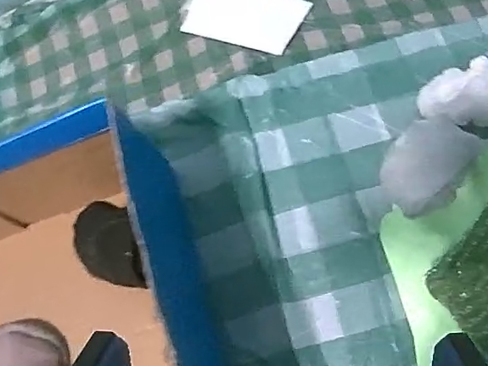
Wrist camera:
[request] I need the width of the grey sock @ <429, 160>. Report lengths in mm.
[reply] Around 47 millimeters, I'd say.
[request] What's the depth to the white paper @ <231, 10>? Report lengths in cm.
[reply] The camera is 79.1 centimeters from the white paper @ <231, 10>.
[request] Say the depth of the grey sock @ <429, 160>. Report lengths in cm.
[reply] Somewhere near 30.2 centimeters.
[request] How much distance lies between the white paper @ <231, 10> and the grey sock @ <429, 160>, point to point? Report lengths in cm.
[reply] Roughly 58.7 centimeters.
